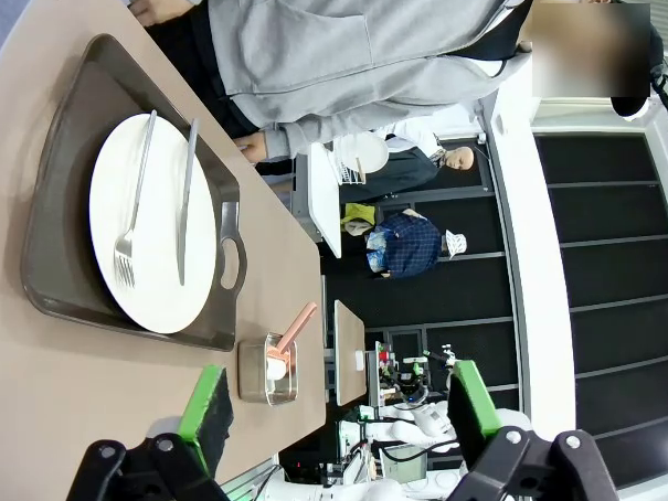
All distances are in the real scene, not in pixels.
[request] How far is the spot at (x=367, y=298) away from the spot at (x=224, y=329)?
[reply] Around 12.5 feet
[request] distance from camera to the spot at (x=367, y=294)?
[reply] Around 14.2 feet
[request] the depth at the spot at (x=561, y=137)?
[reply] Around 12.9 feet
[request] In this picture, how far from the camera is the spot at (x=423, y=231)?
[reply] Around 10.9 feet
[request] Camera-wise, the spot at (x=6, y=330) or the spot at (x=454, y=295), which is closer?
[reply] The spot at (x=6, y=330)
